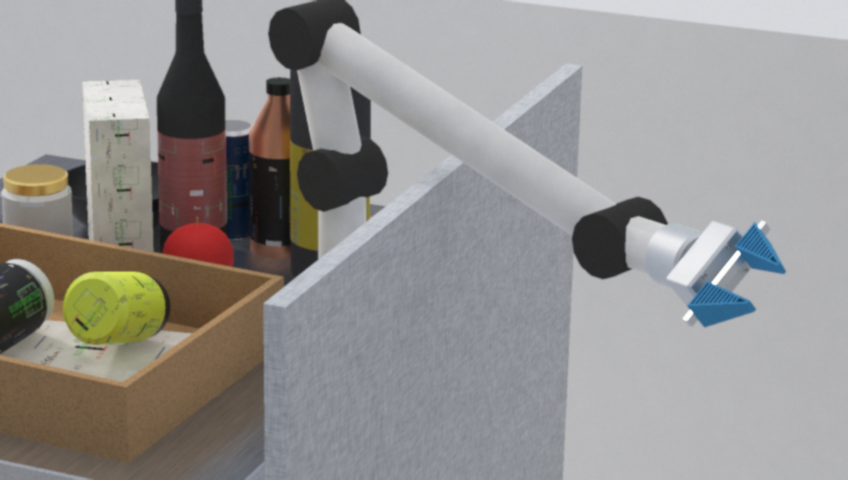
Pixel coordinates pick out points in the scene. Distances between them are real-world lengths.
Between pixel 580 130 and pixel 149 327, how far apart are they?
3.69 m

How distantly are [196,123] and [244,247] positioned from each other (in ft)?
0.60

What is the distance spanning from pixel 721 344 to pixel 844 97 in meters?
1.90

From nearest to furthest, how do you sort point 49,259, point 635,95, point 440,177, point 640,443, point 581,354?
point 440,177
point 49,259
point 640,443
point 581,354
point 635,95

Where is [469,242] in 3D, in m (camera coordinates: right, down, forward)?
(0.046, 0.003, 2.130)

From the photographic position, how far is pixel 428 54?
6.37 m

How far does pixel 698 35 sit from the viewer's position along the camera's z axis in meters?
6.64

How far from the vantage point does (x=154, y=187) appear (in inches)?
99.10

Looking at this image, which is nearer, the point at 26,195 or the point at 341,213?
the point at 341,213

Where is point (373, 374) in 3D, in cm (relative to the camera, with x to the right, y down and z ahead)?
(-4.6, 12.4, 192.9)

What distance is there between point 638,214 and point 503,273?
13.47 inches

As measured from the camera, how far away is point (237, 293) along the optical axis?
2.15 m

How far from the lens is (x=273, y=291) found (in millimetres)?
2111

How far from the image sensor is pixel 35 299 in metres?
2.08

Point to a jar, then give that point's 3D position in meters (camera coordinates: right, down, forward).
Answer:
(115, 307), at (-0.297, 0.065, 2.021)

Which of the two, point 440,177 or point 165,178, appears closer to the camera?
point 440,177

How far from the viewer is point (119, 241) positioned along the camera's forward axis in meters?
2.23

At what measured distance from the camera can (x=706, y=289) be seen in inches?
71.05
